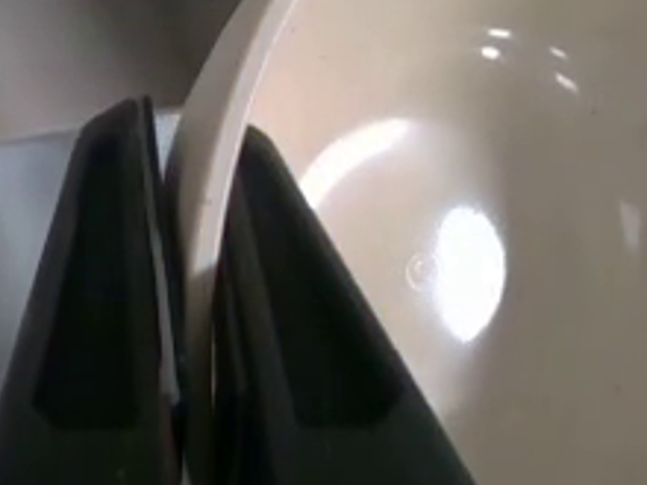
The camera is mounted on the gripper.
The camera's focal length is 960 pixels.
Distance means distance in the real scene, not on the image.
The vector from pixel (x=239, y=66) to pixel (x=377, y=151) has a length of 0.076 m.
The distance from the camera to pixel (x=27, y=174) is 0.870 m.
The estimated depth of pixel (x=7, y=271) from the camera is 0.834 m.
Measured from the camera, pixel (x=627, y=180) is 0.188 m away.
The camera is separated from pixel (x=239, y=66) by 0.100 m.
From where the picture was taken, pixel (x=639, y=242) is about 0.189 m away.
The distance separating pixel (x=27, y=174) and pixel (x=627, y=180) is roughly 0.759 m.
A straight line from pixel (x=451, y=368) to pixel (x=639, y=242) would be 0.041 m long.
